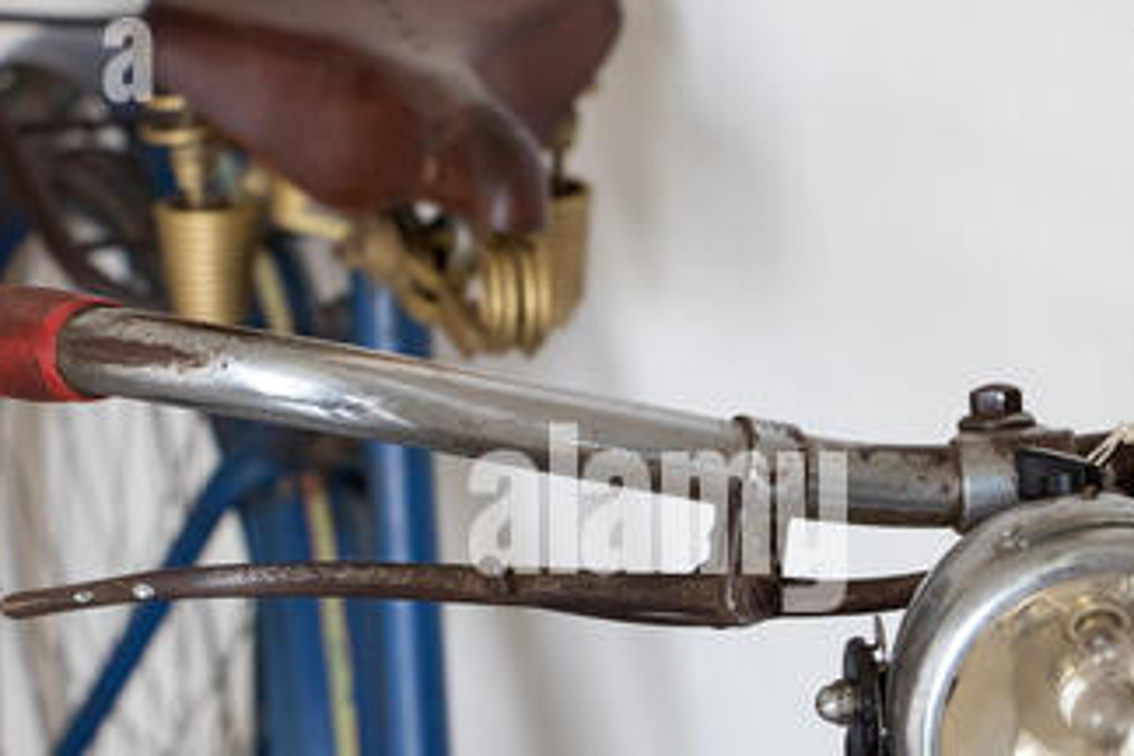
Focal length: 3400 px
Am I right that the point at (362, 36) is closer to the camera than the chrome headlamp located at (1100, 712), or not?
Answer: No
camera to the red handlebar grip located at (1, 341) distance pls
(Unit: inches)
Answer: Estimated at 33.2 inches.
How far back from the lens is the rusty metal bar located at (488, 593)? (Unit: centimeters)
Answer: It's about 85.0 centimeters away.
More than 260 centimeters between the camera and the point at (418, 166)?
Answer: No
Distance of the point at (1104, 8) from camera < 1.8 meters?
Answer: Yes
